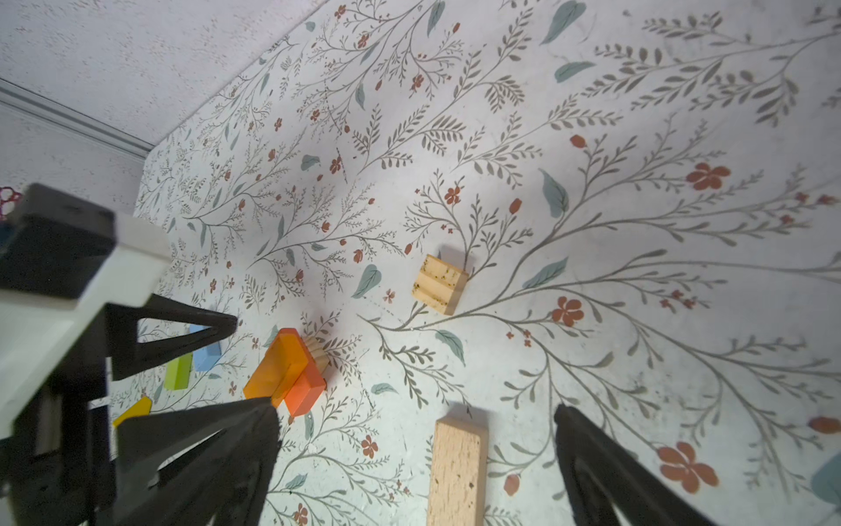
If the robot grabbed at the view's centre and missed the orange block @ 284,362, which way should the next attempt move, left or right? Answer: Left.
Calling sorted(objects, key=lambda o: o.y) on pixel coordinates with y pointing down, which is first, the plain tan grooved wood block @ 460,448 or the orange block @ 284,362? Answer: The orange block.
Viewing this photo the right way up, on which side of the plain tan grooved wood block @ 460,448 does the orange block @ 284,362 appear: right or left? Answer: Left.
